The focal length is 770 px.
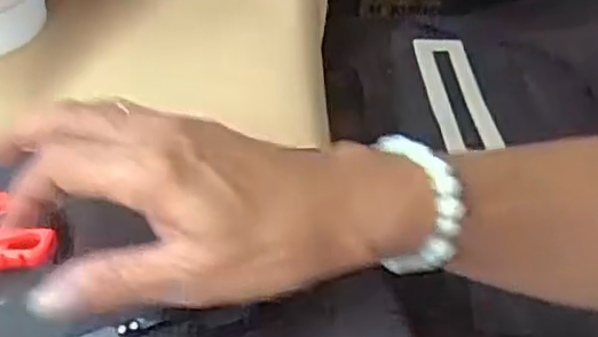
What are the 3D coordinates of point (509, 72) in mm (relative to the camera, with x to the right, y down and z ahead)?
(181, -85, 691)

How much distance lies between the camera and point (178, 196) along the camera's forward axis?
26.1 centimetres

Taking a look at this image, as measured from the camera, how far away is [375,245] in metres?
0.284

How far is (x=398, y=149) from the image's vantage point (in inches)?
12.43

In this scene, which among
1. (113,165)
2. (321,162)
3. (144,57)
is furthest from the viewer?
(144,57)

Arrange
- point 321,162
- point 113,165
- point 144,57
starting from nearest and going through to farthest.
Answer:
point 113,165, point 321,162, point 144,57

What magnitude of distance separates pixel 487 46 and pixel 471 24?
0.111 ft

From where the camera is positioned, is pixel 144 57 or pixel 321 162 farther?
pixel 144 57

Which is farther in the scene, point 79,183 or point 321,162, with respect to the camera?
point 321,162

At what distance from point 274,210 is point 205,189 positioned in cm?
2.5

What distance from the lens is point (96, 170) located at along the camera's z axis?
26.3 centimetres

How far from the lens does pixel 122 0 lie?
512mm

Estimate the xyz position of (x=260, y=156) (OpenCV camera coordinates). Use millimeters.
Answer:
(-14, -5, 281)

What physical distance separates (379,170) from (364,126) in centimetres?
29.3

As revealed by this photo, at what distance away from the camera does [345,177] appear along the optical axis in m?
0.290

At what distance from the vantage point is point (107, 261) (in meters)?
0.265

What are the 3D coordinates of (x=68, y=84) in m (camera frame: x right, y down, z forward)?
(-0.154, -0.056, 0.499)

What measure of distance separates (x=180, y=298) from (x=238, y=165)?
5.0 centimetres

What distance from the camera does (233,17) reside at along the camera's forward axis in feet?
1.700

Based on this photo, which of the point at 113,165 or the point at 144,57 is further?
the point at 144,57

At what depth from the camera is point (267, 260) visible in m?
0.269

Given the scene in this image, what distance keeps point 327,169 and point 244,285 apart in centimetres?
5.3
